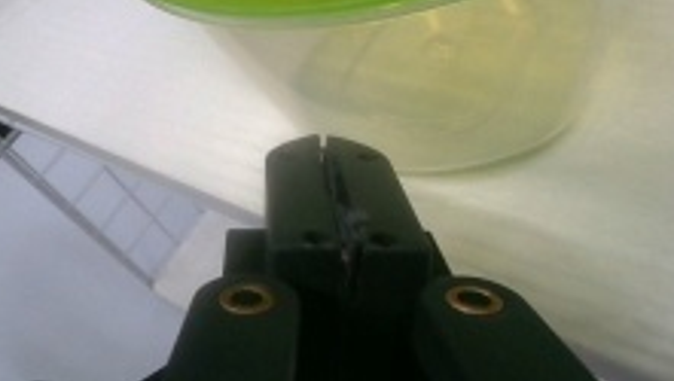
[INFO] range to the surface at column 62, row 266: 43 centimetres
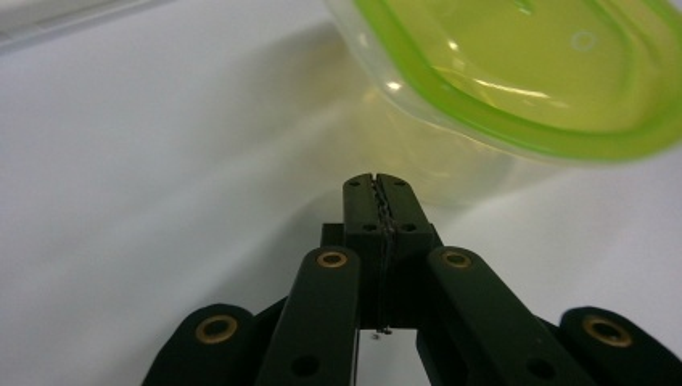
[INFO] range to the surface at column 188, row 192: 12 centimetres
